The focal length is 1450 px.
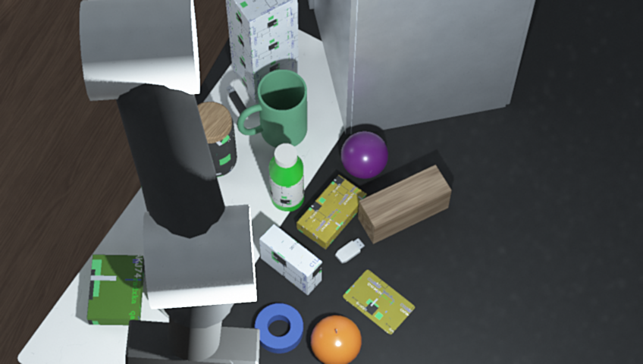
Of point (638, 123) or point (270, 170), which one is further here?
point (638, 123)

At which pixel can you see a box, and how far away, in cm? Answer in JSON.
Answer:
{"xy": [290, 259], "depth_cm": 194.4}

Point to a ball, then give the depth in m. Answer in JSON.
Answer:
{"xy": [364, 155], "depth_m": 2.020}

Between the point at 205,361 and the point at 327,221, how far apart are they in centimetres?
58.5

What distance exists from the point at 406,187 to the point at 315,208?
0.130m

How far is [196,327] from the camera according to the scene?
54.79 inches

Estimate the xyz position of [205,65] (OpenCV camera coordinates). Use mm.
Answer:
(-241, -241, 3003)

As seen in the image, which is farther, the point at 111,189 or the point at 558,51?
the point at 111,189

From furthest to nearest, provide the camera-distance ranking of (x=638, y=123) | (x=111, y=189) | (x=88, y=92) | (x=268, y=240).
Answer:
(x=111, y=189)
(x=638, y=123)
(x=268, y=240)
(x=88, y=92)

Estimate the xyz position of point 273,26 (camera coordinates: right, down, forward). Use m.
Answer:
(-0.066, -0.211, 1.973)

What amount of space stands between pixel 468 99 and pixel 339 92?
0.187m

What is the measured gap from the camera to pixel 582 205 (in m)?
2.057

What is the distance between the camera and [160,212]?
4.334 ft

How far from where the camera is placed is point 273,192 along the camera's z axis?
2.015 meters

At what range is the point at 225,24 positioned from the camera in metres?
3.047

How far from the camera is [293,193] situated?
6.564 feet

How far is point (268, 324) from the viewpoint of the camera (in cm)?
196.3

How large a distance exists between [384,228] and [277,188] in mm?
157

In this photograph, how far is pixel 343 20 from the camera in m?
1.899
